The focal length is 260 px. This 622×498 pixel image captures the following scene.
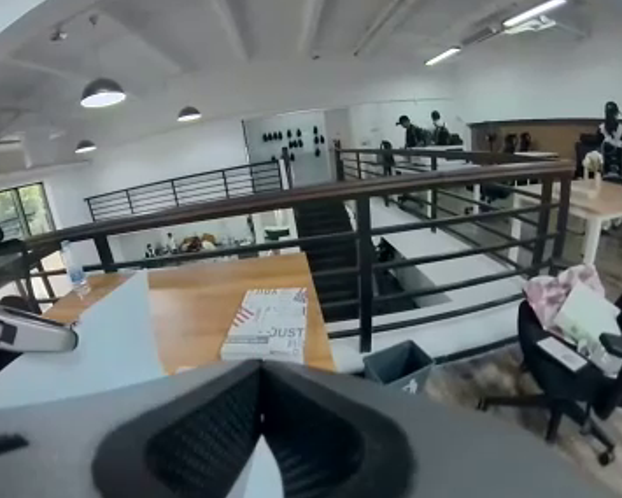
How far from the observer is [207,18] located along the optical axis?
3.25 metres

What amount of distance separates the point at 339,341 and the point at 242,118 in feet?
20.20

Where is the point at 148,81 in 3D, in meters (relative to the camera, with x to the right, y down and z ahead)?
(-3.567, -3.810, 4.595)

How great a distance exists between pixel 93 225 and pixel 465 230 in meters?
3.22

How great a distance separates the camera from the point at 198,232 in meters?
6.78

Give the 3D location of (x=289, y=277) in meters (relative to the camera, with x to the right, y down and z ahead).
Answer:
(-0.069, 0.096, 0.869)

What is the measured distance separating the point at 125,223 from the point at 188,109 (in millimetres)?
4829

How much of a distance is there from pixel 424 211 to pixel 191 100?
562.1 centimetres

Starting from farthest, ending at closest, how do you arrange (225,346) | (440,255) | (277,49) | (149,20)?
(277,49) > (149,20) > (440,255) > (225,346)

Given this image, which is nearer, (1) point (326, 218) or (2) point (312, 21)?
(2) point (312, 21)

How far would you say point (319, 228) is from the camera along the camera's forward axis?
17.888 feet

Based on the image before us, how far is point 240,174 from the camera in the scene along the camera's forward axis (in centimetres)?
660.6

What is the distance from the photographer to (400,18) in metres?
3.80

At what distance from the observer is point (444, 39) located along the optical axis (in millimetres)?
4715

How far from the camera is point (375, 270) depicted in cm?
125.3

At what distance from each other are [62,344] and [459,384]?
5.126ft

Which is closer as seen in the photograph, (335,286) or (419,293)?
(419,293)

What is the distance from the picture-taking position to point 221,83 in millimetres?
5366

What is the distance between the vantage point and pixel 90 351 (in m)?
0.24

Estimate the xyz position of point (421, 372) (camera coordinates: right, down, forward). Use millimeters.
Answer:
(458, 501, 1021)

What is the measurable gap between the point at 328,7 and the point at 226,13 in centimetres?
173.3

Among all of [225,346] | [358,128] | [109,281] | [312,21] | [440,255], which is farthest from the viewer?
[358,128]

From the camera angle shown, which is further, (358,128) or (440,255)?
(358,128)
